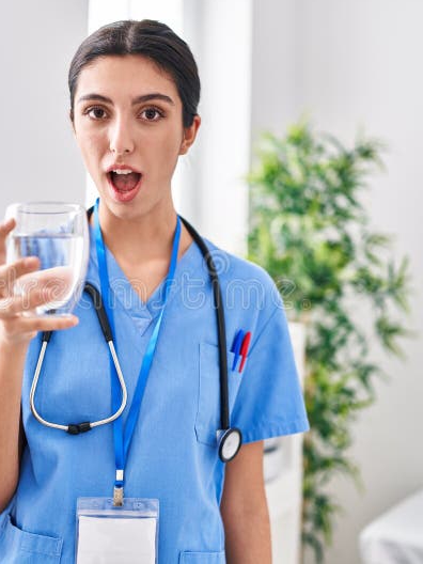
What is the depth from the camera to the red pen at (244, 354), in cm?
105.1
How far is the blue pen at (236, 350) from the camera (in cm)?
105.5
